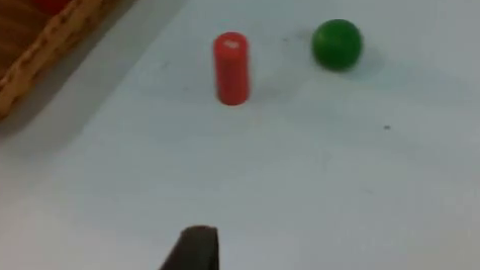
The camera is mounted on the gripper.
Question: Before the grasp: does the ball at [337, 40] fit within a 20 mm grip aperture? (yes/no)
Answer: No

